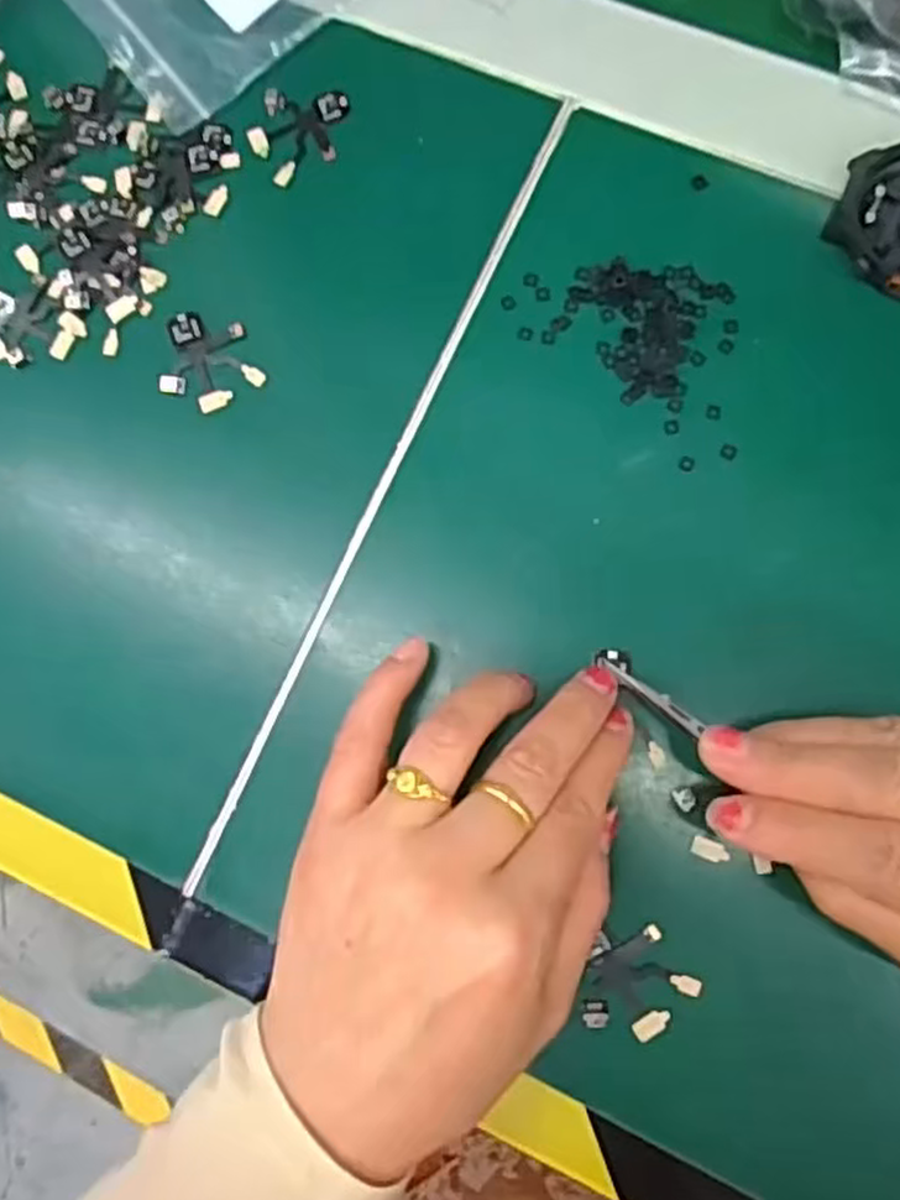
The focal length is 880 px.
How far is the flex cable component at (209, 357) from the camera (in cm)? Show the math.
Endpoints: (158, 377), (267, 377)
Physical size ≈ 3.6 cm
Apparent size = 267 − 158 = 109 px
Depth = focal length × physical size / apparent size = 880 × 3.6 / 109 = 29.1 cm
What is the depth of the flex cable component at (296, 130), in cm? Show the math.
Endpoints: (343, 91), (275, 186)
Physical size ≈ 3.9 cm
Apparent size = √((343 − 275)² + (186 − 91)²) = 117 px
Depth = focal length × physical size / apparent size = 880 × 3.9 / 117 = 29.3 cm
